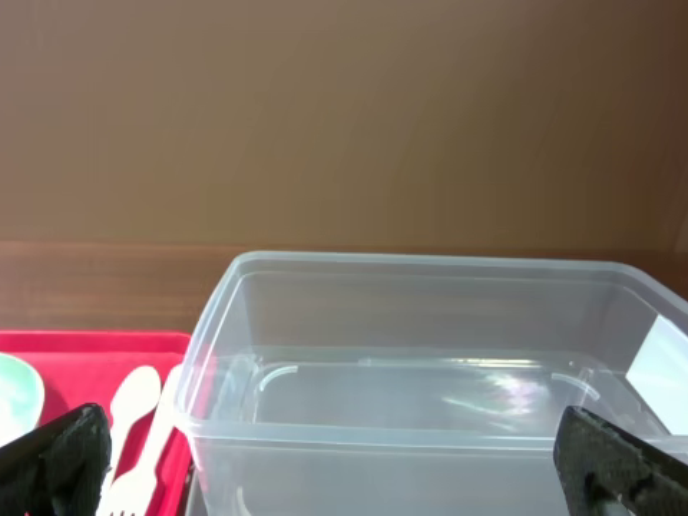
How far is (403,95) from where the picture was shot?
55.3cm

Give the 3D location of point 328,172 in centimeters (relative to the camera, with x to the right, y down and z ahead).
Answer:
(-1.9, -10.8, 59.2)

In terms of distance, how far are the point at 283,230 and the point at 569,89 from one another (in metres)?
0.39

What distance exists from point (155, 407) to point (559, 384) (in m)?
0.32

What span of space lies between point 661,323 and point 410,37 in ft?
1.25

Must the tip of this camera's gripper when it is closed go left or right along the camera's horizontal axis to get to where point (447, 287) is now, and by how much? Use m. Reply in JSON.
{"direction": "right", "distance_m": 0.087}

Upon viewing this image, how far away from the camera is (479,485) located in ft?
0.73

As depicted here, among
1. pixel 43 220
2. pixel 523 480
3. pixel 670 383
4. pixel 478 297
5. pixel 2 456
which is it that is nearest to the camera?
pixel 2 456

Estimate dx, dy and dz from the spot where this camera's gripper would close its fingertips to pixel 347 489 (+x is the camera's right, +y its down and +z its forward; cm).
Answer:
(0.4, 8.0, 13.4)

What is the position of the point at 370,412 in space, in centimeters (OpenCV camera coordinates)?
(2.0, 11.6, 35.2)

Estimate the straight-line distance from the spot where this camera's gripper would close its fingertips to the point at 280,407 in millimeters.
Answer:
271

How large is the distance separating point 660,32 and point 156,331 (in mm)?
640

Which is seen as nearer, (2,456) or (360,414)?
(2,456)

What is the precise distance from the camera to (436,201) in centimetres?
61.6

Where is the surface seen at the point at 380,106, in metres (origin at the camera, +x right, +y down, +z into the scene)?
(0.044, -0.182, 0.558)

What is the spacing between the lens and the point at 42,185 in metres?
0.58

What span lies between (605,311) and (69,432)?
399 mm

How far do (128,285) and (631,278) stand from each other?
0.48 metres

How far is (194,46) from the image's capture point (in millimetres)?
518

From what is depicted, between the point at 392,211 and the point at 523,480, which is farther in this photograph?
the point at 392,211

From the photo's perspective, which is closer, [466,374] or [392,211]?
[466,374]

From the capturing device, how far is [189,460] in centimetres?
30.0

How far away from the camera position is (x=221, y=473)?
0.715 ft

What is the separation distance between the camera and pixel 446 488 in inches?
8.92

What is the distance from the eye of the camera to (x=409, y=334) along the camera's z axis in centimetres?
40.3

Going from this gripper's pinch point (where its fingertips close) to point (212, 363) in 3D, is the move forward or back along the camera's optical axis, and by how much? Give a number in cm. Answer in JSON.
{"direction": "forward", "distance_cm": 17.5}

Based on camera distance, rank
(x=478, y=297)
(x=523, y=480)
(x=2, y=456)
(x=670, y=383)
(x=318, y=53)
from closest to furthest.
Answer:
1. (x=2, y=456)
2. (x=523, y=480)
3. (x=670, y=383)
4. (x=478, y=297)
5. (x=318, y=53)
